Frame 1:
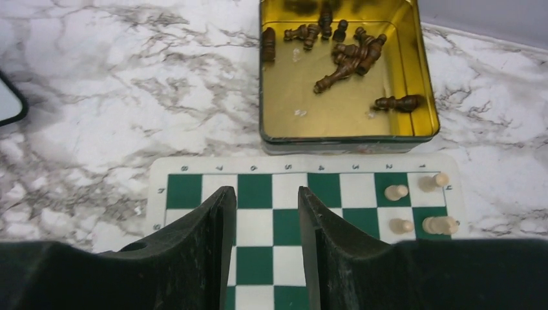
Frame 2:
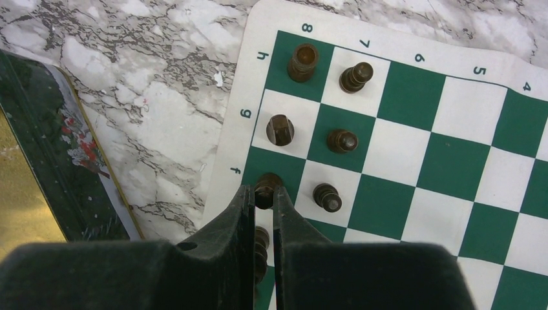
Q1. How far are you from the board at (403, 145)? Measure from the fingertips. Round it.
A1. 10 centimetres

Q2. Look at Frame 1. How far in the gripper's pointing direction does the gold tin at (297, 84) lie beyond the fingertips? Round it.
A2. 19 centimetres

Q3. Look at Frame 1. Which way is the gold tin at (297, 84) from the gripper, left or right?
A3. right

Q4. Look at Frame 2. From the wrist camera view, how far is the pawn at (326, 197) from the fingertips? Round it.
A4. 4 centimetres

